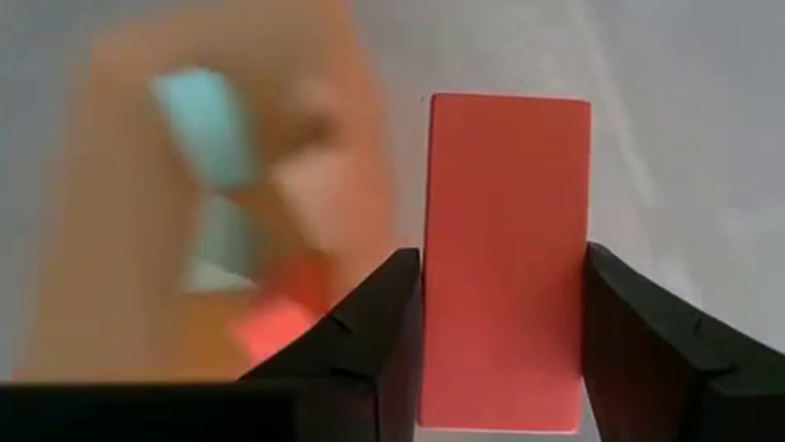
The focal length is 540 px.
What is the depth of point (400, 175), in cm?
25.0
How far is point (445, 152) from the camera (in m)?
0.10
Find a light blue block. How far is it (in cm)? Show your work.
Pixel: (206, 115)
Endpoints: (184, 72), (241, 185)
Span in pixels = √((241 − 184)² + (185 − 72)²) = 127 px
Real span ≈ 5.9 cm
Distance = focal length × real span ÷ span in pixels = 540 × 5.9 ÷ 127 = 25.1 cm
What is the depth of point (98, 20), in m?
0.36
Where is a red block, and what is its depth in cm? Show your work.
Pixel: (508, 140)
Endpoints: (500, 429), (510, 98)
Span in pixels = √((510 − 500)² + (429 − 98)²) = 331 px
Real span ≈ 6.0 cm
Distance = focal length × real span ÷ span in pixels = 540 × 6.0 ÷ 331 = 9.8 cm
